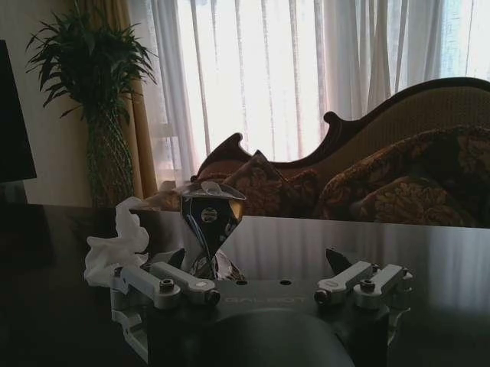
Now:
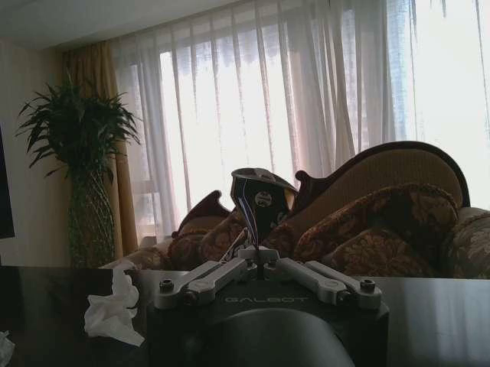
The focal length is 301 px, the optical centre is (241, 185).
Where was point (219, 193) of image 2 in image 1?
[240, 136]
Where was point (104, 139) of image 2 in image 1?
[118, 77]
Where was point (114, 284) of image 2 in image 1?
[118, 224]
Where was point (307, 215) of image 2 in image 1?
[334, 161]
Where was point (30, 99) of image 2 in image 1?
[36, 31]
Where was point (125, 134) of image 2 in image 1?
[140, 72]
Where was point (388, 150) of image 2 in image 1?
[433, 88]
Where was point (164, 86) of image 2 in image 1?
[181, 18]
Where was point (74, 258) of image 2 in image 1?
[95, 200]
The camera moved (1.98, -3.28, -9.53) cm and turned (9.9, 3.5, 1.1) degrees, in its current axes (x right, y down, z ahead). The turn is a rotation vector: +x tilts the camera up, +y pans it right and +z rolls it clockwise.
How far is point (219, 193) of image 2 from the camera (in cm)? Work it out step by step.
Same point in image 1: (240, 136)
Lens distortion: small
Without the rotation = (240, 136) rotated by (-9.9, -3.5, -1.1) degrees = (221, 189)
Parallax in y = 189 - 193 = -4 px, too small to triangulate
Depth by eye: about 189.3 cm
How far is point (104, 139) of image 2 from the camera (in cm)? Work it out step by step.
Same point in image 1: (118, 77)
Lens distortion: small
Without the rotation = (118, 77) rotated by (-9.9, -3.5, -1.1) degrees = (101, 133)
Parallax in y = 133 - 139 = -6 px, too small to triangulate
Depth by eye: about 203.7 cm
